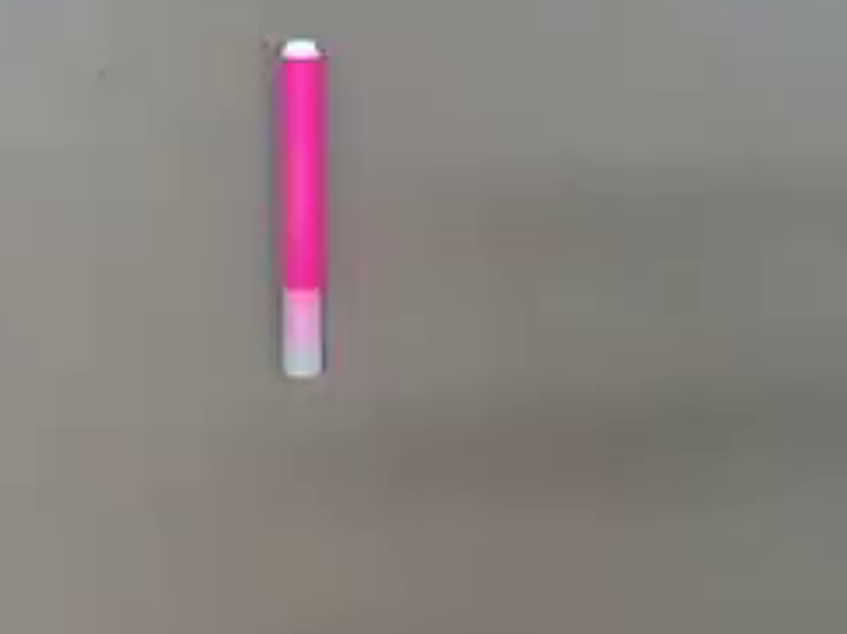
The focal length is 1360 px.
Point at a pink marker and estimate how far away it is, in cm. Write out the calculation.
Location: (302, 162)
Edge pixels: (304, 40), (304, 376)
Apparent size = 376 - 40 = 336 px
Physical size ≈ 13.3 cm
Distance from the camera = focal length · physical size / apparent size = 1360 · 13.3 / 336 = 53.8 cm
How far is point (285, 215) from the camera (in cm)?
54.5
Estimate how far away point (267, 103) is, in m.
0.538
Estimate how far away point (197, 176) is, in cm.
54.5
